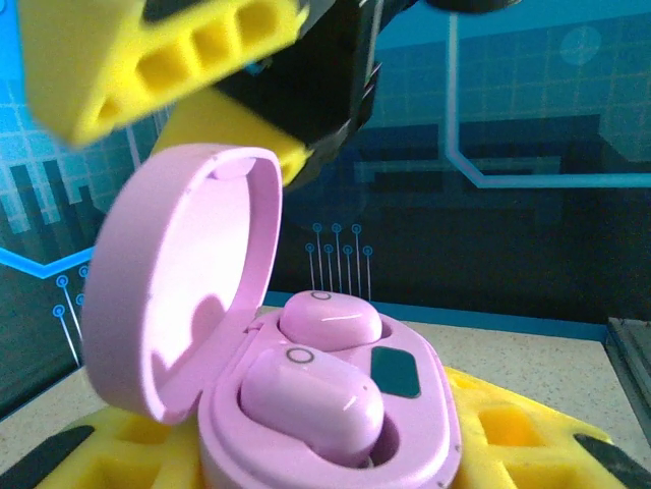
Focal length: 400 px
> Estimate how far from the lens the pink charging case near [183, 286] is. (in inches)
Roughly 2.7 inches from the viewpoint.
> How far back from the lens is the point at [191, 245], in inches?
Roughly 2.7 inches from the viewpoint.
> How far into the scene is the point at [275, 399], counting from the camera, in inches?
The point at [275, 399] sits about 1.9 inches away.
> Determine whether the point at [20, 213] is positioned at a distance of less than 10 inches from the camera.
No
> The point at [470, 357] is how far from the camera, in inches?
Depth: 20.7 inches.
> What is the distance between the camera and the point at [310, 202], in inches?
That's 27.5 inches.
